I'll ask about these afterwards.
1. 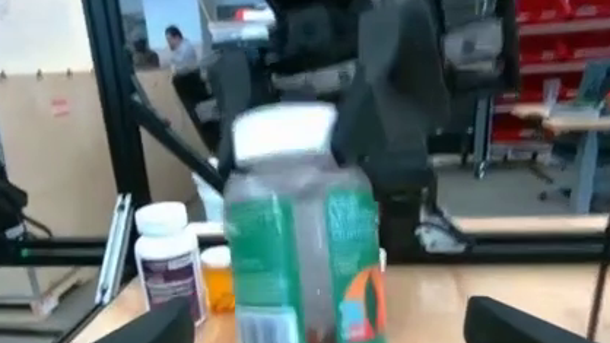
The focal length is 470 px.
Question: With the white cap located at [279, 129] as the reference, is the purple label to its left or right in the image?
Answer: Left.

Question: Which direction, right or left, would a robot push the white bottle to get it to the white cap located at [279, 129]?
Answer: Right.

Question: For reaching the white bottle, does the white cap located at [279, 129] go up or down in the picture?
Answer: Down.

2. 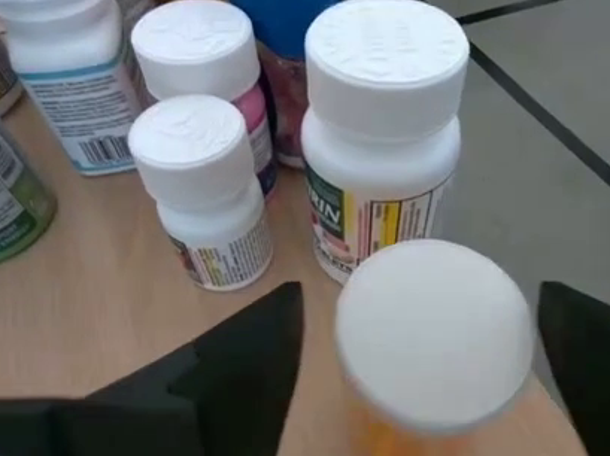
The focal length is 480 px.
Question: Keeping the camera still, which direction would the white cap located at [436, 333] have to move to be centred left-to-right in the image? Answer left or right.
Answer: Left.

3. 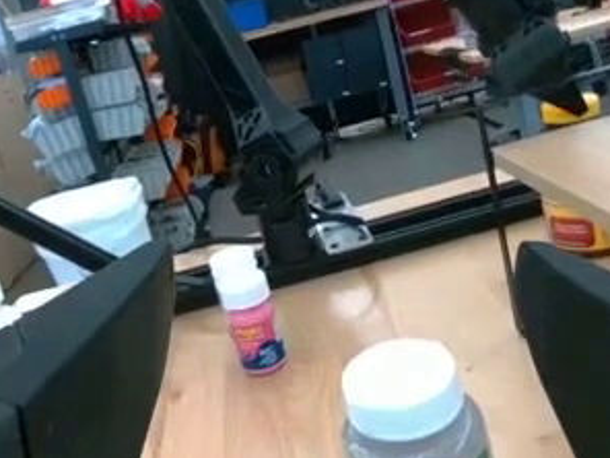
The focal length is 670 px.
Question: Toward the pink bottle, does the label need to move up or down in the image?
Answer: Up.

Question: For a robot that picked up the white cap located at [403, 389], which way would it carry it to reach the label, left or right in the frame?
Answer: Left.

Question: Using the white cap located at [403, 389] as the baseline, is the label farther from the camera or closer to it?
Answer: Farther.

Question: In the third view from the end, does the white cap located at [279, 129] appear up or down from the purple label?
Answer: Up.

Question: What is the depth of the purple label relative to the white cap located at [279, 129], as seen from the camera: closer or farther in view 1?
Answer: Farther.

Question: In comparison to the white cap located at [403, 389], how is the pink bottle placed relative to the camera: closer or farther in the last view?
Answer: Farther.

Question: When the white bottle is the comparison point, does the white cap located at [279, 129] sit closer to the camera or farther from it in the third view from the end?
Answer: Closer.

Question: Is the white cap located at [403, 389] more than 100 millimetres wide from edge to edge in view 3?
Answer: No.

